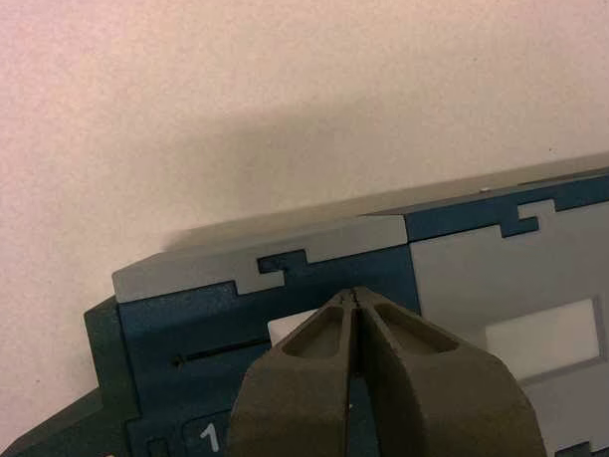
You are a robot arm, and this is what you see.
Question: distance camera the spot at (x=12, y=301)
Answer: about 21.3 cm

Question: Find the depth of the spot at (x=53, y=438).
Answer: about 13.7 cm

Question: closest to cam between the spot at (x=426, y=28) and the spot at (x=599, y=249)?
Answer: the spot at (x=599, y=249)

Question: What depth would a depth sensor at the camera report for the spot at (x=384, y=239)?
Answer: about 15.2 cm

Question: Quick one: the spot at (x=520, y=132) or the spot at (x=252, y=265), which is farther out from the camera?
Answer: the spot at (x=520, y=132)

